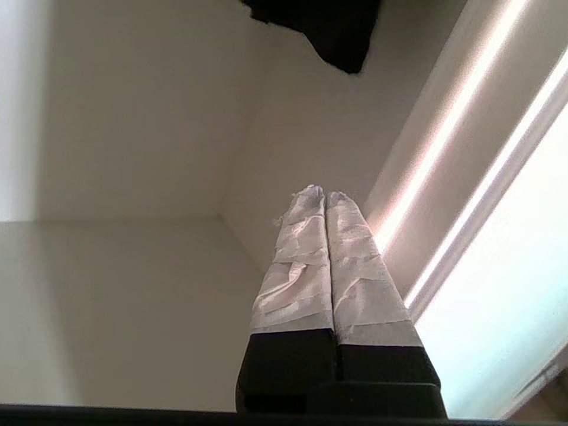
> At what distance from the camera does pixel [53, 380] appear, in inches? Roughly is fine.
18 in.
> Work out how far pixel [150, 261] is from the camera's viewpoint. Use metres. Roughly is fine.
0.70 m.
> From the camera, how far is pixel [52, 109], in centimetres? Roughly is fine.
62 cm.
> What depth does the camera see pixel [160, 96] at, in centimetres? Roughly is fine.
69 cm.
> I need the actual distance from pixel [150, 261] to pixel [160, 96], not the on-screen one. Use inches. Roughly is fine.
12 in.
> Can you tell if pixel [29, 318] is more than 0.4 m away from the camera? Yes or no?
Yes.
